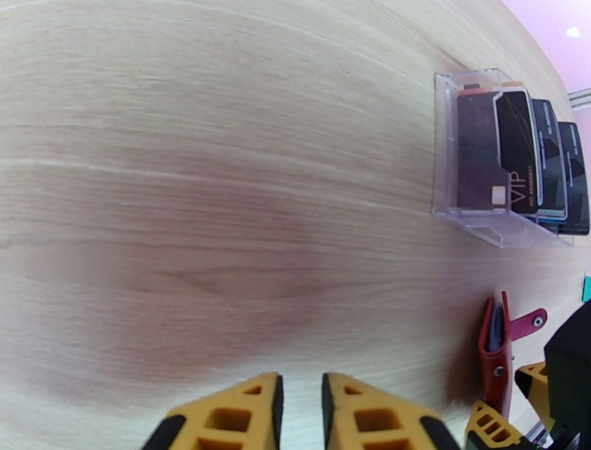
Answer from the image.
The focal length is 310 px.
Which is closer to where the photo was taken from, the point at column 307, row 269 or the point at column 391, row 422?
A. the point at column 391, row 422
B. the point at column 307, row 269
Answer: A
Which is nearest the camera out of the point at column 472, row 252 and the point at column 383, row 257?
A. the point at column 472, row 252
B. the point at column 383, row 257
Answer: B
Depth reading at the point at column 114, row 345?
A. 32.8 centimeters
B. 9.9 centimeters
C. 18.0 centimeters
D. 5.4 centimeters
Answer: B
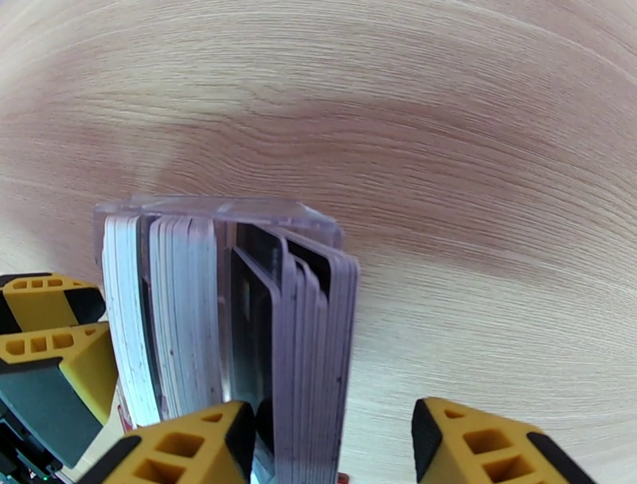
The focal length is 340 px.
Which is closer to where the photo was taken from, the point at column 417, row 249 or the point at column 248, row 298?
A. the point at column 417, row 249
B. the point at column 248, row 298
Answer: B
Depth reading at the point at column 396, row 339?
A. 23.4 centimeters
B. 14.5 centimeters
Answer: B
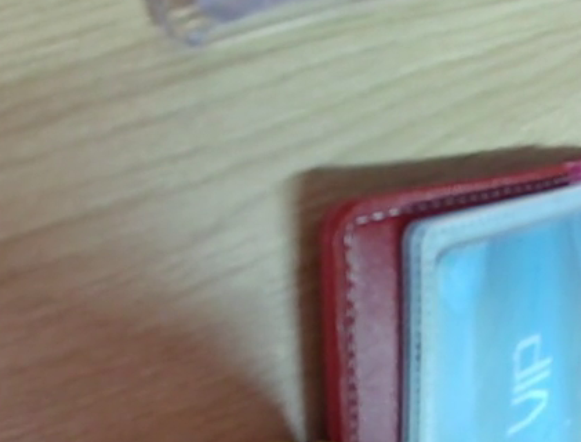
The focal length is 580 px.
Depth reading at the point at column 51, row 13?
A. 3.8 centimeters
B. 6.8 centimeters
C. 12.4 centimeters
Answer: B
